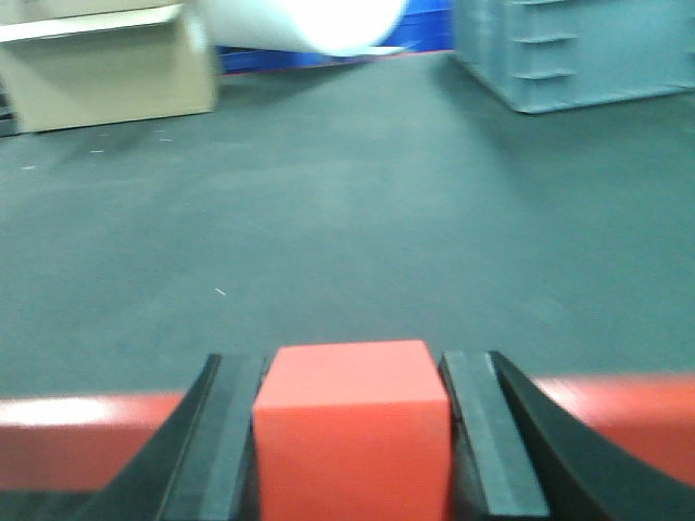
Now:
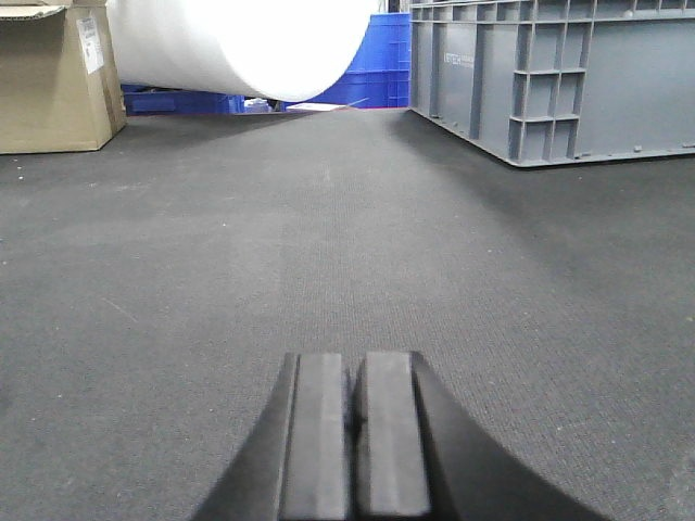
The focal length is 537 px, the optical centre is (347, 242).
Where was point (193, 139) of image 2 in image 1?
[277, 96]
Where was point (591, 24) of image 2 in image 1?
[578, 0]
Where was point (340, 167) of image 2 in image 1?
[390, 118]
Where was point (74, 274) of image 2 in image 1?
[225, 208]
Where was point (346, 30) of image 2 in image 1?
out of view
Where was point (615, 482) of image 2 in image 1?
[511, 301]
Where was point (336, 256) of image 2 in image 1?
[384, 191]
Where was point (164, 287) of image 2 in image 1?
[280, 214]
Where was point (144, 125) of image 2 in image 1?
[237, 84]
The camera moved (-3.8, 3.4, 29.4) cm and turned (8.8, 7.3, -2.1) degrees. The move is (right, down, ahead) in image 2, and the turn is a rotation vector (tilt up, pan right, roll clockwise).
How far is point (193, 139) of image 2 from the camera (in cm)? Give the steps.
Match in image 1: (277, 96)
Lens distortion: small
Corrected for the turn = (277, 96) rotated by (-8.8, -7.3, 2.1) degrees = (213, 176)
Shift in y = 176 - 139 = 37 px
Pixels from centre = 176 - 242 = -66 px
Depth = (focal length * move down - pixels from centre * move ahead) / shift = (537 * 3.4 - (-66) * 29.4) / 37 = (1825.8 - (-1940.4)) / 37 = 3766.2 / 37 = 101.8 cm
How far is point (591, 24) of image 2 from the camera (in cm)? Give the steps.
Match in image 1: (578, 0)
Lens distortion: small
Corrected for the turn = (578, 0) rotated by (-8.8, -7.3, 2.1) degrees = (497, 108)
Shift in x = 497 - 591 = -94 px
Pixels from centre = 497 - 347 = 150 px
Depth = (focal length * move right - pixels from centre * move ahead) / shift = (537 * (-3.8) - 150 * 29.4) / (-94) = (-2040.6 - 4410) / (-94) = -6450.6 / (-94) = 68.6 cm
